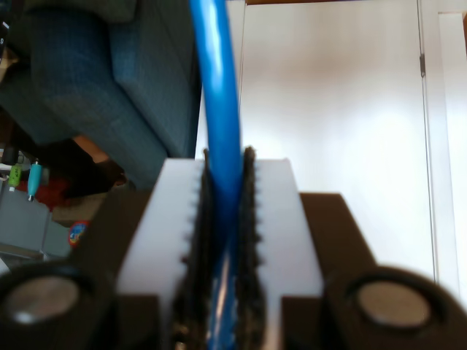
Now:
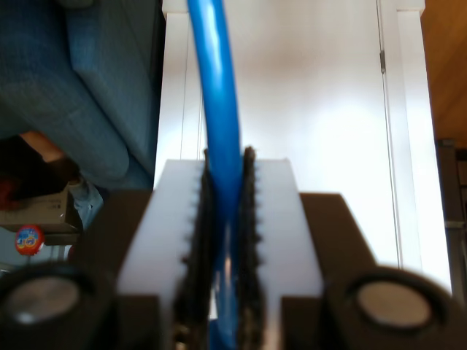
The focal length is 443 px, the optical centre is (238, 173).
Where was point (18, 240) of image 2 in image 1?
[71, 235]
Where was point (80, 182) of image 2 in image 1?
[126, 183]
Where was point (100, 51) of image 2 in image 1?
[140, 63]
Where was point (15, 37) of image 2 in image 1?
[62, 53]
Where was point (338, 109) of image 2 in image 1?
[376, 113]
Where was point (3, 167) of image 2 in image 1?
[57, 167]
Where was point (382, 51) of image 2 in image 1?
[422, 54]
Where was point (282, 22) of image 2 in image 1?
[320, 28]
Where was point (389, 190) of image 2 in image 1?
[426, 196]
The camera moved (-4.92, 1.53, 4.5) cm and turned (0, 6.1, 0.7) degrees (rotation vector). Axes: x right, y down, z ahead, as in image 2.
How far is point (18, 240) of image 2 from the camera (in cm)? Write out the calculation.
In image 1: (71, 235)
Lens distortion: small
Corrected for the turn = (71, 235) rotated by (0, -6.1, -0.7) degrees = (15, 240)
Parallax in x = 15 - 18 = -3 px, too small to triangulate
Estimated depth ≈ 327.4 cm
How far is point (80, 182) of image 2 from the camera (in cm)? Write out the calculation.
In image 1: (126, 183)
Lens distortion: small
Corrected for the turn = (126, 183) rotated by (0, -6.1, -0.7) degrees = (74, 185)
Parallax in x = 74 - 80 = -6 px, too small to triangulate
Estimated depth ≈ 263.8 cm
